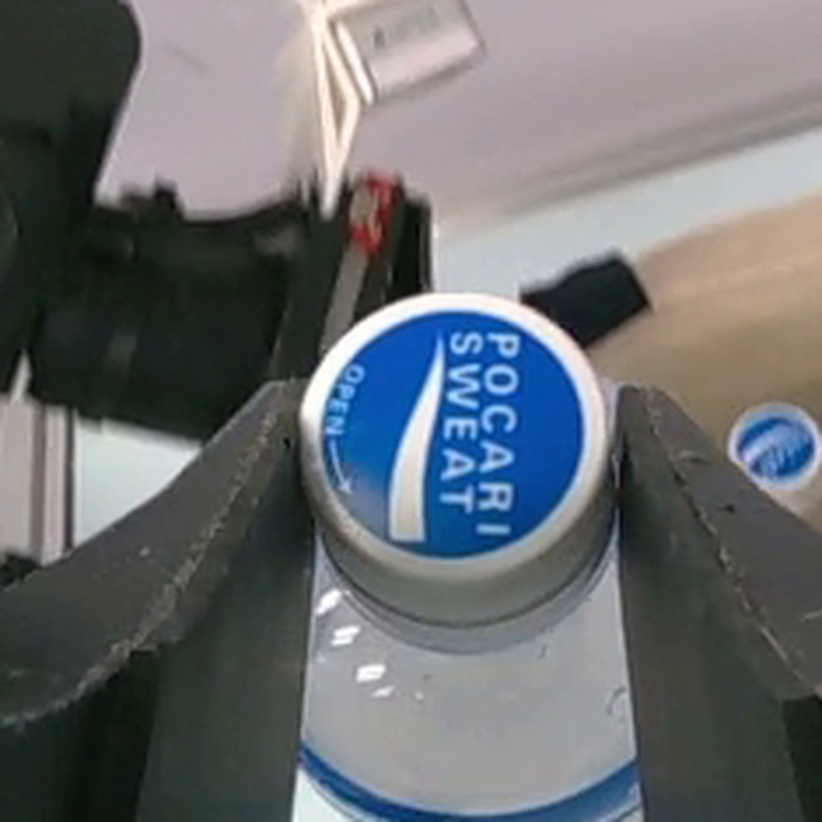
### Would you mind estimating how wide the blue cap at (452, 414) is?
Approximately 28 mm

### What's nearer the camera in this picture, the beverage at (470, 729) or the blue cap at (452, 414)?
The blue cap

